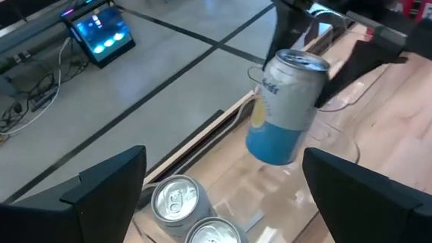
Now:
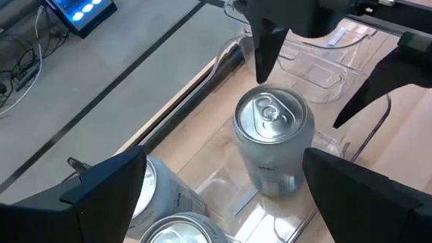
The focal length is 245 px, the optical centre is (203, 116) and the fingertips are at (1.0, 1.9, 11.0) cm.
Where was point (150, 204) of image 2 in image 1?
[194, 209]
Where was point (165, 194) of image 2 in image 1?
[204, 204]
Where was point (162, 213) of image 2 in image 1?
[201, 216]
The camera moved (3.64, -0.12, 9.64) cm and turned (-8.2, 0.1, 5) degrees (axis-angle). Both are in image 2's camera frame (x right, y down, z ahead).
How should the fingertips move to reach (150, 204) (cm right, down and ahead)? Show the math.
Same point in image 1: (194, 209)
Lens distortion: small
With the camera's turn undone = (194, 209) rotated by (8.2, -0.1, -5) degrees = (200, 171)
Disparity in x = 200 − 150 = 50 px
Pixels from centre = 200 − 203 = -3 px
Depth = (focal length × move right − pixels from centre × move ahead) / disparity = (245 × 3.64 − (-3) × 9.64) / 50 = (891.8 − (-28.92)) / 50 = 920.72 / 50 = 18.4 cm
Right of the camera = (x − centre x) × depth / focal length = (150 − 203) × 18.4 / 245 = -4.0 cm
Down from the camera = (y − centre y) × depth / focal length = (204 − 116) × 18.4 / 245 = 6.6 cm
From the fingertips = (right, down, depth) − fingertips = (-4.0, 6.6, 18.4) − (1.0, 1.9, 11.0) = (-5.0, 4.7, 7.4) cm
If I closed now, would that point be between the fingertips? no
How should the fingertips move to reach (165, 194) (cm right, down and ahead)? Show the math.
Same point in image 1: (204, 204)
Lens distortion: small
With the camera's turn undone = (204, 204) rotated by (8.2, -0.1, -5) degrees = (209, 166)
Disparity in x = 209 − 165 = 44 px
Pixels from centre = 209 − 203 = 6 px
Depth = (focal length × move right − pixels from centre × move ahead) / disparity = (245 × 3.64 − 6 × 9.64) / 44 = (891.8 − 57.84) / 44 = 833.96 / 44 = 19.0 cm
Right of the camera = (x − centre x) × depth / focal length = (165 − 203) × 19.0 / 245 = -2.9 cm
Down from the camera = (y − centre y) × depth / focal length = (194 − 116) × 19.0 / 245 = 6.0 cm
From the fingertips = (right, down, depth) − fingertips = (-2.9, 6.0, 19.0) − (1.0, 1.9, 11.0) = (-3.9, 4.1, 8.0) cm
If I closed now, would that point be between the fingertips? no
